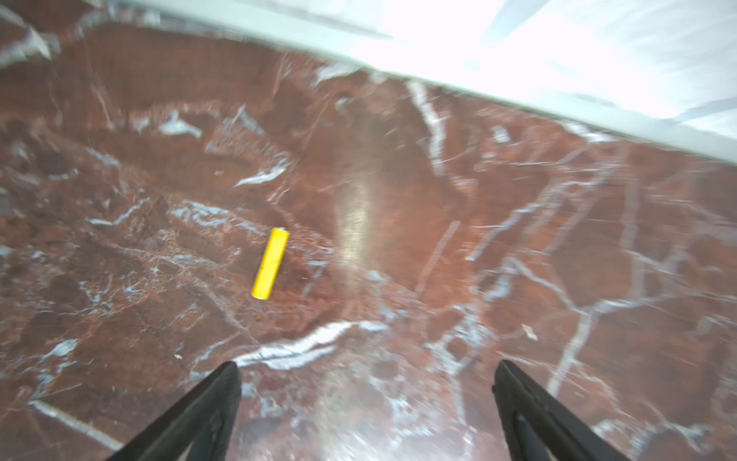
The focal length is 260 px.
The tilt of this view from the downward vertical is 8 degrees.
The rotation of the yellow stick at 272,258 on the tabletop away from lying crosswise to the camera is 71 degrees.
